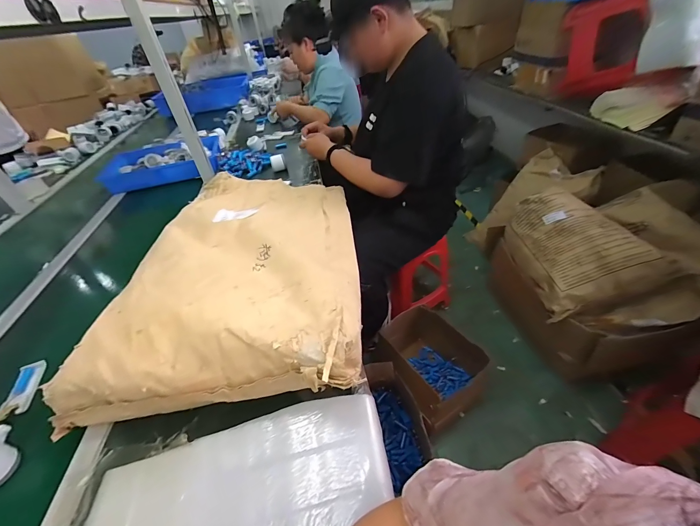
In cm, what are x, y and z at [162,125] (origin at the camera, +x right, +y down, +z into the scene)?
(-141.3, -103.4, 225.2)

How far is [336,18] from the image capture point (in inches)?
34.08

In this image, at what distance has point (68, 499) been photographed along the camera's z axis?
1.303 ft

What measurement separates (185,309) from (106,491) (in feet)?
0.834

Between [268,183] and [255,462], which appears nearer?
[255,462]

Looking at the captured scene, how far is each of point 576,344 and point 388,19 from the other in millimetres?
1217

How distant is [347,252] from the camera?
2.337ft

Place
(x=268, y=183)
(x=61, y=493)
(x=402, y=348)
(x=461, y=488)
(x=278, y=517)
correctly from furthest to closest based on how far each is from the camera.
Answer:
(x=402, y=348) → (x=268, y=183) → (x=61, y=493) → (x=278, y=517) → (x=461, y=488)

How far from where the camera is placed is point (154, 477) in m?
0.409

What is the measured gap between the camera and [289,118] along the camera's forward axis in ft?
5.165

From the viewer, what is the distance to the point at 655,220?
46.52 inches

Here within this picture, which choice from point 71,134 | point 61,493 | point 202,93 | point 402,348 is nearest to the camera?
point 61,493

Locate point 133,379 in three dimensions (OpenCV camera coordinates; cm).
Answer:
(-30.1, 16.1, 41.6)

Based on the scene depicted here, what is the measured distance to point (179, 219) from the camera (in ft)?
2.442

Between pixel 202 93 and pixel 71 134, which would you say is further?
pixel 202 93

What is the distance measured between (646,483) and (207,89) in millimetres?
2541

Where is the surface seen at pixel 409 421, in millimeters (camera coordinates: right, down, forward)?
(200, 529, 1000)

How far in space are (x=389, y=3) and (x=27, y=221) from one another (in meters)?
1.464

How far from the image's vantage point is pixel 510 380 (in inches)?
46.85

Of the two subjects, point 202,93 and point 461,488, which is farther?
point 202,93

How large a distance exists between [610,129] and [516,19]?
2.757 ft

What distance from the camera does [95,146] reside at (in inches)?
62.25

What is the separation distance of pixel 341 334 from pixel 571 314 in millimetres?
996
